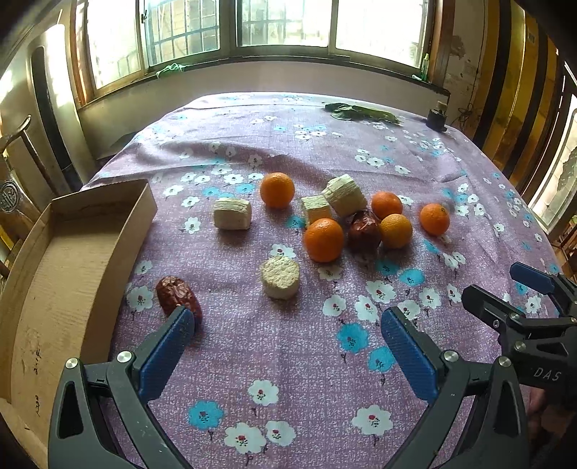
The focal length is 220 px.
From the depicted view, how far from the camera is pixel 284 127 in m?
0.373

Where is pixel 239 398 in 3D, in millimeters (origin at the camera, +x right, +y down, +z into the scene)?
(-32, 100, 115)

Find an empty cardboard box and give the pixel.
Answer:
(65, 259)

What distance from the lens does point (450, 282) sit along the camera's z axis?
0.565ft

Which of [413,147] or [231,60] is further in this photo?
[231,60]

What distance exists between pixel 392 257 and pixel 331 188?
86 millimetres

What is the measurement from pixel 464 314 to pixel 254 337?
188 mm

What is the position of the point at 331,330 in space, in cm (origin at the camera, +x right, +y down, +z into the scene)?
(3.1, 6.2, 14.8)

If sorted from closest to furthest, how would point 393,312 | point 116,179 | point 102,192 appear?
point 393,312
point 102,192
point 116,179

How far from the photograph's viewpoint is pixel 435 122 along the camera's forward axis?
466mm

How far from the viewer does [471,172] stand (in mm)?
326

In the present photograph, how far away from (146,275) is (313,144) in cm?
29.7

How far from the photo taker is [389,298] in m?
0.166

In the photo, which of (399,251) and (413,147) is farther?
(413,147)

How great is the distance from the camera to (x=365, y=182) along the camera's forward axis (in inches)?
10.40

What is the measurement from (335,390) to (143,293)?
16.9 centimetres

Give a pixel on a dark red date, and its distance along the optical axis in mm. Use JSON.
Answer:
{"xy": [364, 226], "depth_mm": 177}

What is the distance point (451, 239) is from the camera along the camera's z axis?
0.208m

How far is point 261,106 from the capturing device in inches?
18.77
